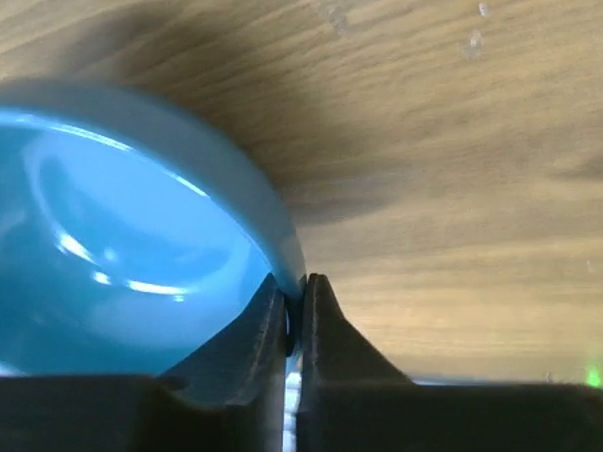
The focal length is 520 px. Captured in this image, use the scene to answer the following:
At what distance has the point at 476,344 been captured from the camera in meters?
0.195

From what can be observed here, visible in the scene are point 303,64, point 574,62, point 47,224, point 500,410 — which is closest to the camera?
point 500,410

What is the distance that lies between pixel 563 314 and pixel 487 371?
50 millimetres

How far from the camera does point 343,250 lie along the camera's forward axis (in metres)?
0.181

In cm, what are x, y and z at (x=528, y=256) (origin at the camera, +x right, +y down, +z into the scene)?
(6.8, 0.9, 15.3)

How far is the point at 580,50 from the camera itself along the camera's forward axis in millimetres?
105

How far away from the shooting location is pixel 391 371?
0.080 metres

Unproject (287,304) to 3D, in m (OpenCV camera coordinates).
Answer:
(-0.003, 0.018, 0.123)

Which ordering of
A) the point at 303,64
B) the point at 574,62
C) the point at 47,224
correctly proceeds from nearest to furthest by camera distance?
the point at 574,62 → the point at 303,64 → the point at 47,224

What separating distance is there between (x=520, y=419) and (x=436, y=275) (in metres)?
0.146

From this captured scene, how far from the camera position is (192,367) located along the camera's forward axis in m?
0.083

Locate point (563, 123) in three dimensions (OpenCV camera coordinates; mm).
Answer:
(61, -24, 119)

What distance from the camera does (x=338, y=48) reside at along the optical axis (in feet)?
0.415

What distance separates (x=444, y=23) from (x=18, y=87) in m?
0.093

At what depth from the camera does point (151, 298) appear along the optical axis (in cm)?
18.1

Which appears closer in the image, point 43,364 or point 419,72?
point 419,72

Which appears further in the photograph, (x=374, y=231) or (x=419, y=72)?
(x=374, y=231)

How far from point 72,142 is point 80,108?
0.048 meters

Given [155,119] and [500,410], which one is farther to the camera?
[155,119]

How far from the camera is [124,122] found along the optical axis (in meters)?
0.107

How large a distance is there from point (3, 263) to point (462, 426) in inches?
6.51

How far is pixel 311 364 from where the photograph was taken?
0.083m

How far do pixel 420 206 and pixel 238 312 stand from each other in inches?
2.69
